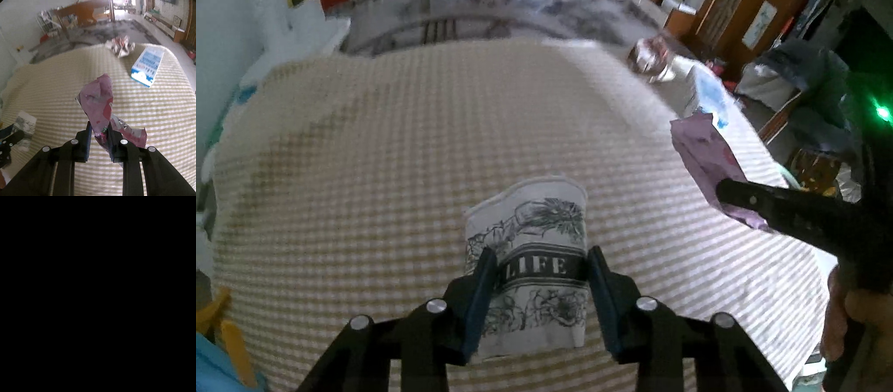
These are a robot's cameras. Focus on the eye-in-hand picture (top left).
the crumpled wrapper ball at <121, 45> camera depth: 7.9 in.
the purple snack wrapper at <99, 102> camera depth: 4.6 in.
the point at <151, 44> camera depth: 9.9 in.
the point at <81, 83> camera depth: 8.8 in.
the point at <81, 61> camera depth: 10.4 in.
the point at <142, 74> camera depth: 6.4 in.
